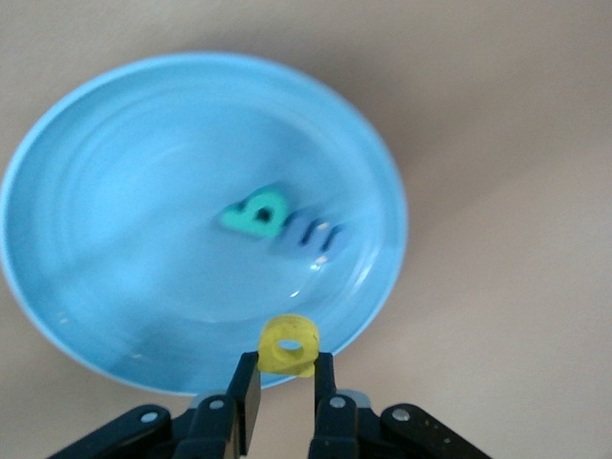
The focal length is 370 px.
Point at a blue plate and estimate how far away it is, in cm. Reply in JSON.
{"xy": [116, 143], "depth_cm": 17.2}
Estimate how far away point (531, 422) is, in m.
0.38
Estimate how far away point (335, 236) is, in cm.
21.7
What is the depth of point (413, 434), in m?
0.10
